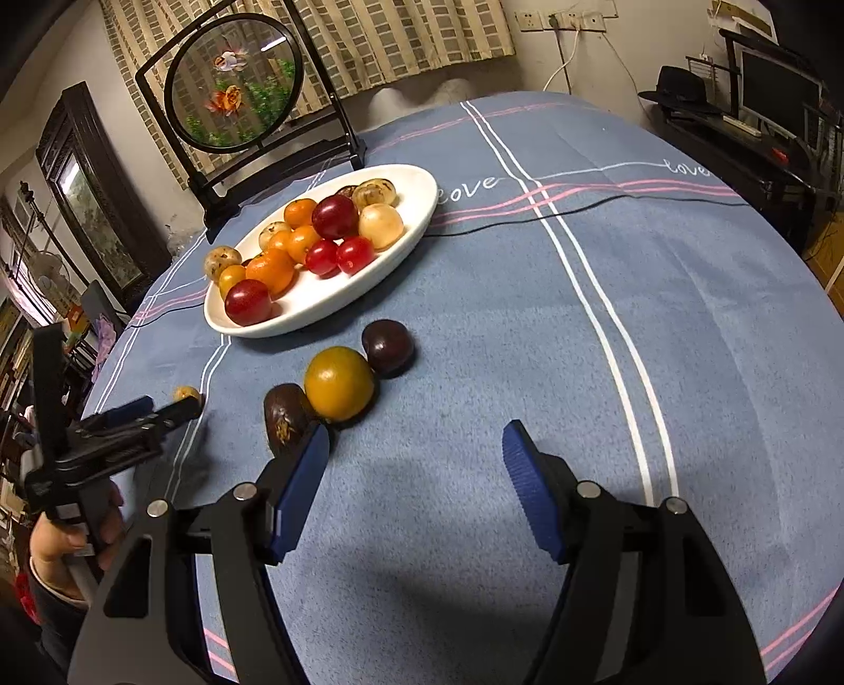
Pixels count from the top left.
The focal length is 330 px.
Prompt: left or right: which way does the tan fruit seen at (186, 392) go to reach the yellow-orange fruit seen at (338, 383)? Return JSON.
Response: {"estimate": "right"}

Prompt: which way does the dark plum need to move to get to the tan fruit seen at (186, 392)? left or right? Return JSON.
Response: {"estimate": "left"}

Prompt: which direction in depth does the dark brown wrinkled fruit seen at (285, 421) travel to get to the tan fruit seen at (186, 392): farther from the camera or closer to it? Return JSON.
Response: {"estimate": "farther"}

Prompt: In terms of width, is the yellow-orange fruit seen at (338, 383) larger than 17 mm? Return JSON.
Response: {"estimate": true}

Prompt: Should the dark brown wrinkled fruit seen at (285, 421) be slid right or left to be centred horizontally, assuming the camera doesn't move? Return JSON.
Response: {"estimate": "right"}

